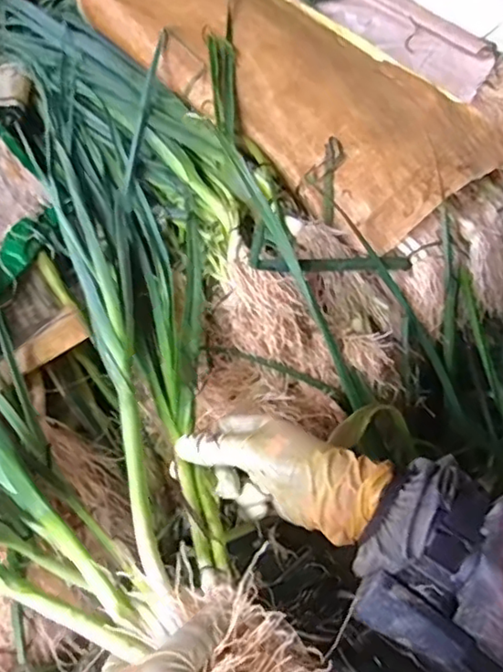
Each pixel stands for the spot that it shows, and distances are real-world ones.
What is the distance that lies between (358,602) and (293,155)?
47.5 centimetres

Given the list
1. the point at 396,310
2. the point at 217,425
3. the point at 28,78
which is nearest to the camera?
the point at 217,425

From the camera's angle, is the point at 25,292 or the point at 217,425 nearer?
the point at 217,425

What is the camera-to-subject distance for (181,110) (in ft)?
2.323

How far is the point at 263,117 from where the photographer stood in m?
0.695

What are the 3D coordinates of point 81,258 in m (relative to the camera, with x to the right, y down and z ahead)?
(-0.160, -0.073, 0.577)

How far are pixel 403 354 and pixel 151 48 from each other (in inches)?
18.97

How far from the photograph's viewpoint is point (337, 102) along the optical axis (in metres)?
0.697

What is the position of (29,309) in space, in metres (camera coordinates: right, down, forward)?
(-0.221, -0.027, 0.608)

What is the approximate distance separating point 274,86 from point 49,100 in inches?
10.75

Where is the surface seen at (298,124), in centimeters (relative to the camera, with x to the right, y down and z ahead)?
(5.4, -23.8, 68.5)

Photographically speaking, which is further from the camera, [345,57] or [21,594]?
[345,57]

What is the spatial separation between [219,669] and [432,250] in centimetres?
48.1

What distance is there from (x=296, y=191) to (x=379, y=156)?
3.85 inches

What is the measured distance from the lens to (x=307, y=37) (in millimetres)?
774

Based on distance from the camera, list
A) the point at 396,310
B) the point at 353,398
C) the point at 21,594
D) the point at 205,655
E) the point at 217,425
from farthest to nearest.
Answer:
the point at 396,310 → the point at 353,398 → the point at 217,425 → the point at 21,594 → the point at 205,655

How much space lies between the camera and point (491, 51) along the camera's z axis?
33.94 inches

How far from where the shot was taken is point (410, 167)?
0.656 m

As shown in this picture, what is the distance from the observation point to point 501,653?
0.360m

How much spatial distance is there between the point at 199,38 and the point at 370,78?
0.213 m

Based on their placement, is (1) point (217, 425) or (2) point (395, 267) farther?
(2) point (395, 267)

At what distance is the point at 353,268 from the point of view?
0.621 metres

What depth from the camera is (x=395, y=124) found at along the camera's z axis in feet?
2.248
